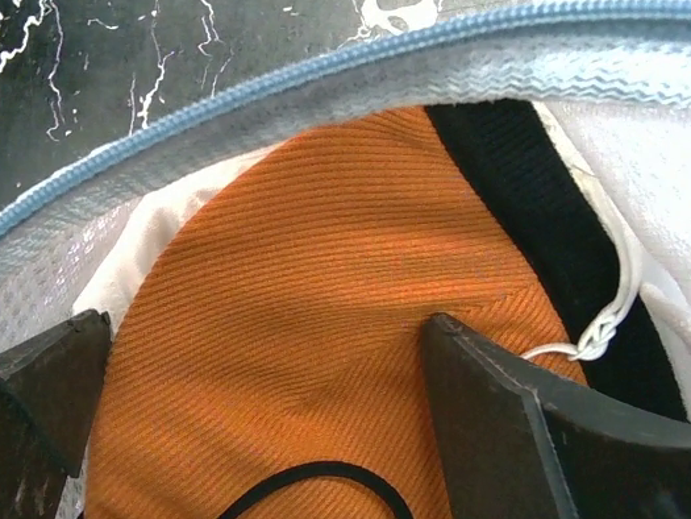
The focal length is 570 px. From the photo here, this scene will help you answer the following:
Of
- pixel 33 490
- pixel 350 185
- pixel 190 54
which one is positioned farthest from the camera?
pixel 190 54

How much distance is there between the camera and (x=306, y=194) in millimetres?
134

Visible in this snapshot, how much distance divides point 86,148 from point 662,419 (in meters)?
0.212

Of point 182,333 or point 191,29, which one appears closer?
point 182,333

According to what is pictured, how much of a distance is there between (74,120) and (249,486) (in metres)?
0.162

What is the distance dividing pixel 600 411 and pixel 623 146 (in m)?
0.064

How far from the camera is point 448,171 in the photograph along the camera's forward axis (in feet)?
0.451

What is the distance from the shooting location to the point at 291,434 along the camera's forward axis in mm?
146

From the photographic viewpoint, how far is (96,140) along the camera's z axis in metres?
0.220

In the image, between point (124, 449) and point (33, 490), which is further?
point (124, 449)

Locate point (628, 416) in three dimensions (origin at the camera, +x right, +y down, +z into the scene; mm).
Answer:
(39, 22, 83)

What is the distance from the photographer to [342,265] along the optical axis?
0.139 metres

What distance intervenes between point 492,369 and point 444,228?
46mm

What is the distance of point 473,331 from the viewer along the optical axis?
0.135 metres

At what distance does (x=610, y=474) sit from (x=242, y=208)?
9.3 centimetres

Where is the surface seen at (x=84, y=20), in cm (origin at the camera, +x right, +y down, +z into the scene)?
(-10.7, -9.8, 22.3)

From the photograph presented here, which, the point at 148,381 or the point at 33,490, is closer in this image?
the point at 33,490

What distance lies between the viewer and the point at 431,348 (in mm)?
141

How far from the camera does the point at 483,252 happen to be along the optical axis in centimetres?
14.4

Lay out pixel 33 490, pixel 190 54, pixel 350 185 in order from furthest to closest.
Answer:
pixel 190 54
pixel 350 185
pixel 33 490

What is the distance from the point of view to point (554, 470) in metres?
0.080

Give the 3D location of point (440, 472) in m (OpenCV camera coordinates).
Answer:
(0.024, 0.055, 0.149)

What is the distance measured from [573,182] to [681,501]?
3.63 inches
